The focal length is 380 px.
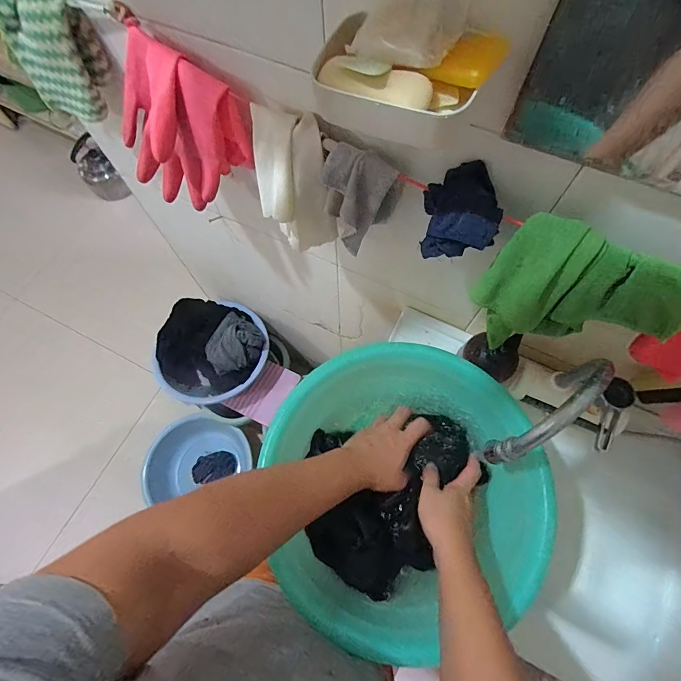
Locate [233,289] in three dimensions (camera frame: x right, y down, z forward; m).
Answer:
(-0.308, -0.146, 1.083)

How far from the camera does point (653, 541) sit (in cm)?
54.8

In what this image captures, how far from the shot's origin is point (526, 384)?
1.800ft

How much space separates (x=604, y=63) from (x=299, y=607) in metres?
0.925

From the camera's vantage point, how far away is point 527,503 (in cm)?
46.9

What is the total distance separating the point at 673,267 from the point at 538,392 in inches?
10.14

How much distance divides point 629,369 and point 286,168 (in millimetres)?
529

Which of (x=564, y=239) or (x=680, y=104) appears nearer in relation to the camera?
(x=564, y=239)

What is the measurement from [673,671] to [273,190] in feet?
2.603

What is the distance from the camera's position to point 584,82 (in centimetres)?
66.3

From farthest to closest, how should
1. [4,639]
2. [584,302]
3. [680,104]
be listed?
[680,104] → [584,302] → [4,639]

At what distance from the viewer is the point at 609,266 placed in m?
0.335

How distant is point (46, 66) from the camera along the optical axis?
0.478m

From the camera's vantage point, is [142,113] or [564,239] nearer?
[564,239]

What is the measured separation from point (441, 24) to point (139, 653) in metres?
0.469

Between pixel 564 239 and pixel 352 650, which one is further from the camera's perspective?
pixel 352 650

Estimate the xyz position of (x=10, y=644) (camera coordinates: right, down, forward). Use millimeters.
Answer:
(-164, 151, 187)

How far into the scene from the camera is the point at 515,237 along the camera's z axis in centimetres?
35.5

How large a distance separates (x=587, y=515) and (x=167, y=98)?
0.841 meters

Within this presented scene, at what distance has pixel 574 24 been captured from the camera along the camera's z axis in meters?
0.616

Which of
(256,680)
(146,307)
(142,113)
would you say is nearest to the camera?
(256,680)

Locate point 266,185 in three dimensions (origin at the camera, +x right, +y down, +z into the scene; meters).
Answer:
(-0.085, -0.177, 0.430)

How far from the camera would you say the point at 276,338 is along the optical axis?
1148mm
